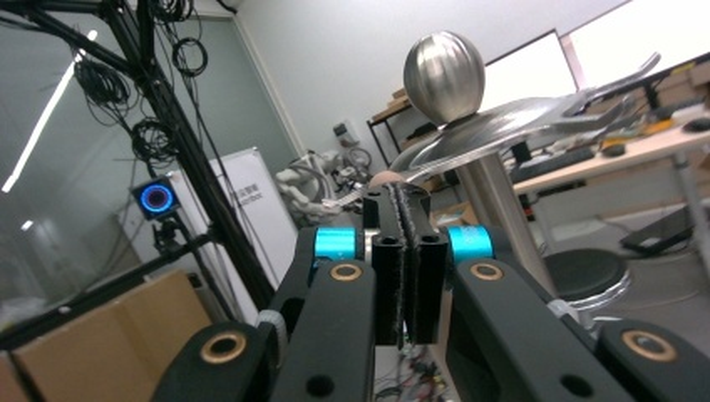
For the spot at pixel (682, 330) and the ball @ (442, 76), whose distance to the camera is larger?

the spot at pixel (682, 330)

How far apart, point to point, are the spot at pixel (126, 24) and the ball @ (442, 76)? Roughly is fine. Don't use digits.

one hundred sixty-eight centimetres

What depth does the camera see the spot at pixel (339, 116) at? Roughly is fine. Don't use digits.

three hundred forty centimetres

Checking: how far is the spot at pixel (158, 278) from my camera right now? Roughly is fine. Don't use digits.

one hundred ninety-six centimetres

